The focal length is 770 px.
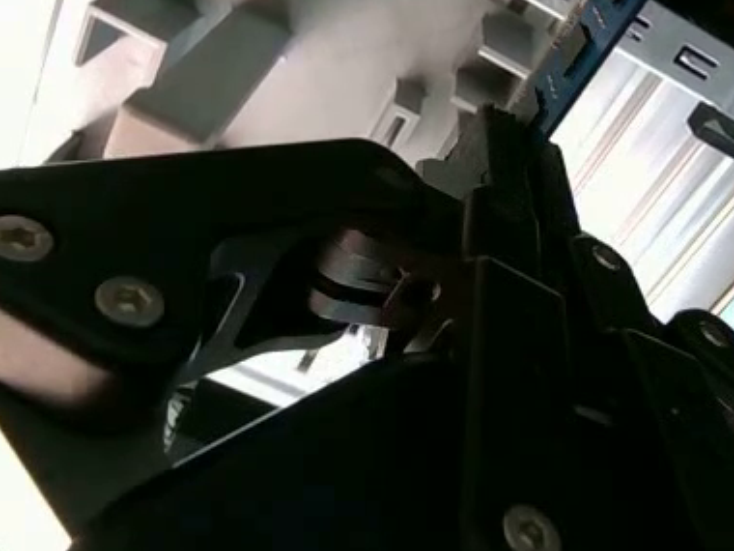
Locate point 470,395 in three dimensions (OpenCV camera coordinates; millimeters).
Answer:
(11, 13, 81)

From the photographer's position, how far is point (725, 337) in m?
0.12

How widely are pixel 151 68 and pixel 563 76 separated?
0.26 m

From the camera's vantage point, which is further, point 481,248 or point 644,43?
point 644,43

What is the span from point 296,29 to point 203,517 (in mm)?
337

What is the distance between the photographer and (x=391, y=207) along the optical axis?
11.1 centimetres

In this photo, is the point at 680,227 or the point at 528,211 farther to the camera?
the point at 680,227

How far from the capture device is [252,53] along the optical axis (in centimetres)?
34.1

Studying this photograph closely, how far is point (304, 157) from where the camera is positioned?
112mm

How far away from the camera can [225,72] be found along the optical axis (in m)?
0.31

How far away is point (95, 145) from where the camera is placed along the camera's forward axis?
1.408 ft

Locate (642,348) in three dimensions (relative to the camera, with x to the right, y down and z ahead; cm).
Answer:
(3.6, 1.0, 9.8)

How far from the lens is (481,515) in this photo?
2.71 inches

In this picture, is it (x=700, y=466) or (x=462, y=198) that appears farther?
(x=462, y=198)

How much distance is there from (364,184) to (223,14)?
0.29 meters

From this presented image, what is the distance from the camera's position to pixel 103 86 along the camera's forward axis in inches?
16.00

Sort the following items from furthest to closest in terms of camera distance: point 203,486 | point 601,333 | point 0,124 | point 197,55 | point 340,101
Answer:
point 0,124 → point 340,101 → point 197,55 → point 601,333 → point 203,486

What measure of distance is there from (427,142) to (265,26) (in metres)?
0.10

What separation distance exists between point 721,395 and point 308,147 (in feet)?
0.23

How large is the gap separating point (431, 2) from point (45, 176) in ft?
0.98

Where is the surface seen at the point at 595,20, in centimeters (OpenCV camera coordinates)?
(4.5, -5.0, 14.4)

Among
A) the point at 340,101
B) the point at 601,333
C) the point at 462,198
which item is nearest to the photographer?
the point at 601,333

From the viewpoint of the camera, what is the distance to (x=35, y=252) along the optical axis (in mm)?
83
